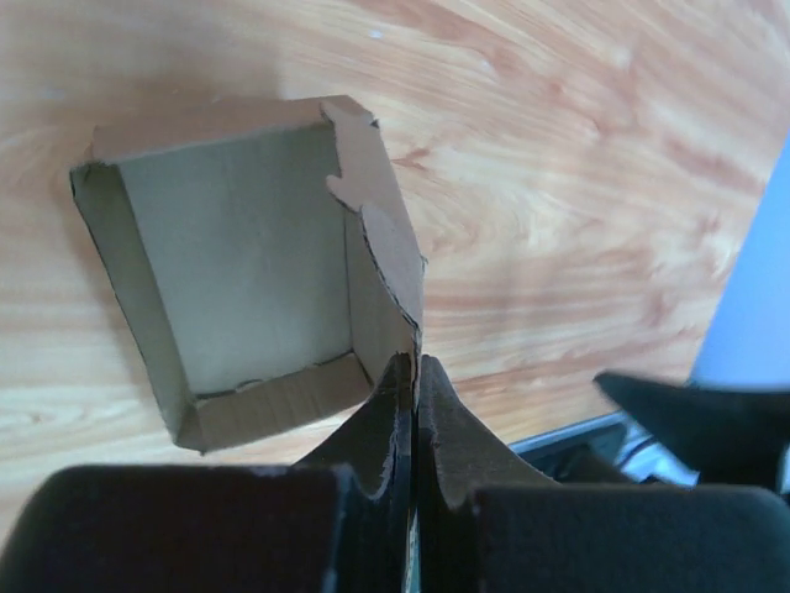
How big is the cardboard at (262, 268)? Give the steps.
Physical size: about 13.7 cm
Endpoints: (207, 106), (313, 418)
Apparent size = sqrt((313 - 207)^2 + (418 - 106)^2) = 330 px
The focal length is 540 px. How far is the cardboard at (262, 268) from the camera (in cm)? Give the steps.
Depth = focal length * physical size / apparent size = 540 * 13.7 / 330 = 22.4 cm
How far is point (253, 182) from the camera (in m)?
0.205
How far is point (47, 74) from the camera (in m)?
0.165
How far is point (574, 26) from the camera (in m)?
0.306
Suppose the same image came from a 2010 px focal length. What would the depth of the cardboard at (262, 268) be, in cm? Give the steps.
Depth = focal length * physical size / apparent size = 2010 * 13.7 / 330 = 83.4 cm
